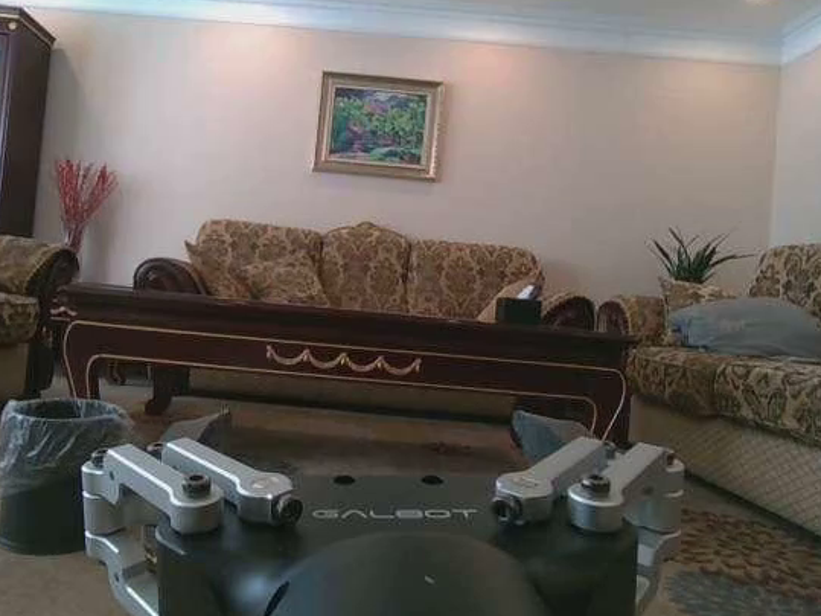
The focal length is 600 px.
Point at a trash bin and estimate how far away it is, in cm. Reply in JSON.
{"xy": [51, 473], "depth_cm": 114.1}
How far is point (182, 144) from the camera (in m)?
3.895
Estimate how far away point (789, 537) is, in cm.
159.4
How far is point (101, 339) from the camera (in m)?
1.762
